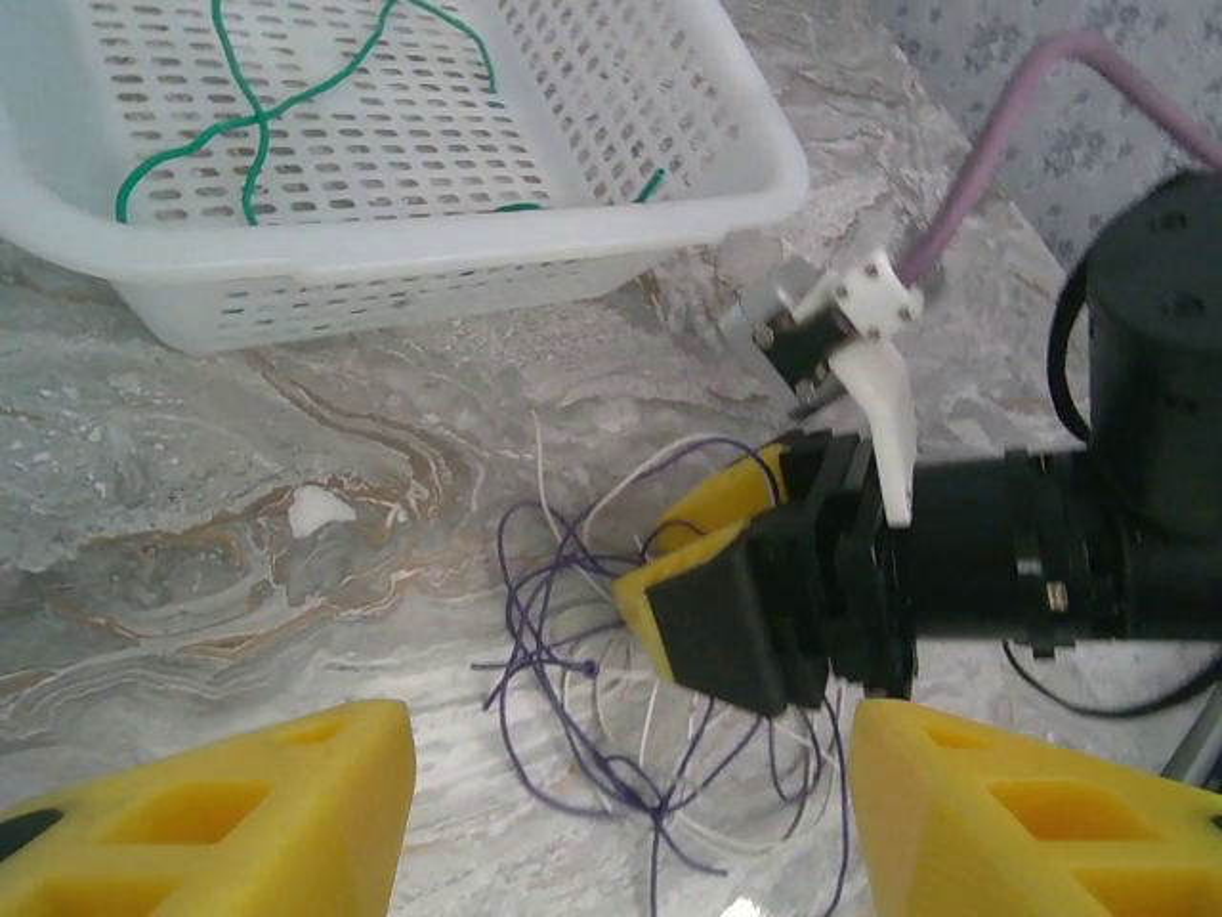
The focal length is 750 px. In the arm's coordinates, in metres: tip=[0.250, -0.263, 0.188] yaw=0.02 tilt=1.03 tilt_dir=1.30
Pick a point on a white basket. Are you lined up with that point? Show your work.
White basket: at (388, 172)
Where the gripper would land, going straight down: (386, 825)
Gap right in the image: about -0.043 m
Gap up in the image: about 0.254 m
Image right, in the arm's axes = (cos(yaw), sin(yaw)) = (cos(0.02), sin(0.02)) = (1.000, 0.020)
Image up, in the arm's axes = (-sin(yaw), cos(yaw)) = (-0.020, 1.000)
Move = gap right * image right + gap up * image up = -0.043 * (1.000, 0.020) + 0.254 * (-0.020, 1.000) = (-0.048, 0.253) m
Goal = tip + move = (0.250, -0.263) + (-0.048, 0.253) = (0.202, -0.010) m
Distance to move = sqrt((-0.048)^2 + 0.253^2) = 0.258 m
Lined up (within 0.02 m)? 0.258 >= 0.02, so no
